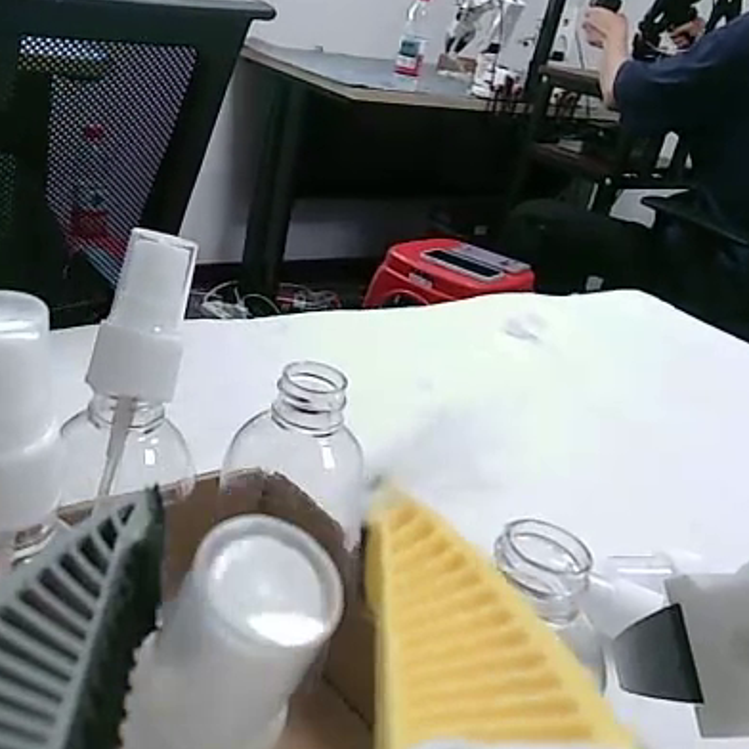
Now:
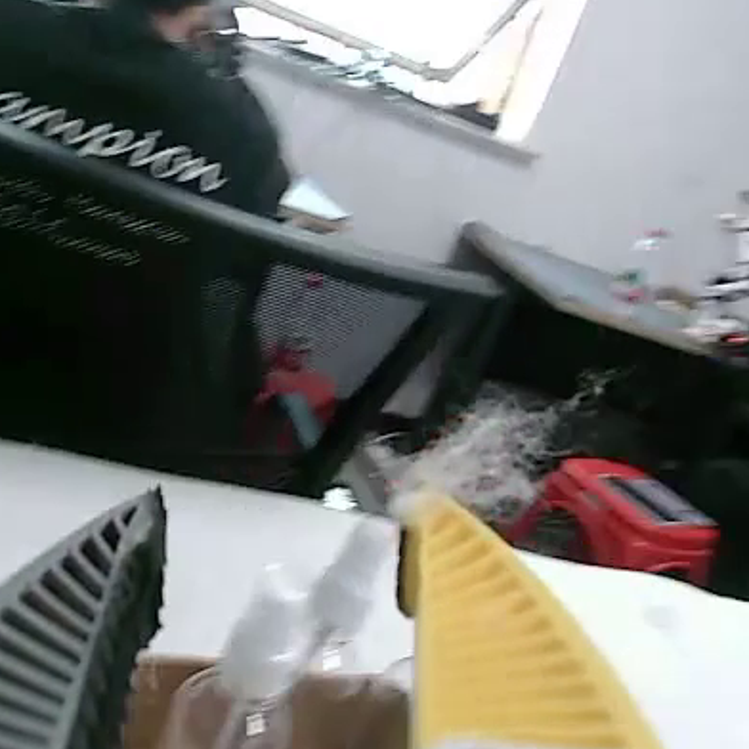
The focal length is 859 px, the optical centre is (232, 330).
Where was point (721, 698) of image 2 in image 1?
[602, 382]
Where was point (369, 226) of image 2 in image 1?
hidden
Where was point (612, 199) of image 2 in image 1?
out of view
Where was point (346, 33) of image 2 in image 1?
out of view
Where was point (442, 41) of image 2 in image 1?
out of view
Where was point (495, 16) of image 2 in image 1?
out of view
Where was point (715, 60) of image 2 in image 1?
out of view
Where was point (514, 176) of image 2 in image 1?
out of view
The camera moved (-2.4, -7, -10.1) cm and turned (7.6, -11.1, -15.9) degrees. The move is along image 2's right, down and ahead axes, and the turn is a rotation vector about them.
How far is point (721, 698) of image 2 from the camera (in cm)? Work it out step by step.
Match in image 1: (602, 382)
Lens distortion: small
With the camera's turn undone = (602, 382) rotated by (-7.6, 11.1, 15.9) degrees = (781, 649)
Shift in x = 781 - 721 = 60 px
Pixels from centre = 781 - 232 = 549 px
Depth = (focal length * move right - pixels from centre * move ahead) / shift = (859 * (-2.4) - 549 * (-10.1)) / 60 = (-2061.6 - (-5544.9)) / 60 = 3483.3 / 60 = 58.1 cm
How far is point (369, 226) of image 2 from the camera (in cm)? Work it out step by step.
Match in image 1: hidden, so can't triangulate
Depth ≈ 229.0 cm
